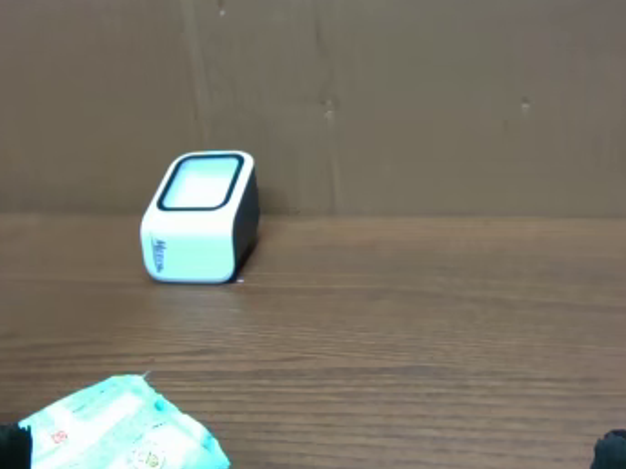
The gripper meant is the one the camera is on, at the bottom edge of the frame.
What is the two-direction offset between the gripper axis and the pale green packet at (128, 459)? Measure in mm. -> left by 68, down by 93
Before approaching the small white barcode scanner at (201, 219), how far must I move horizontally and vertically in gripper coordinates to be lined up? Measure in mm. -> left by 100, down by 127
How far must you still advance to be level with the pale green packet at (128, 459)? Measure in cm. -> 9
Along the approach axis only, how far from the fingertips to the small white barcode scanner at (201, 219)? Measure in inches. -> 16
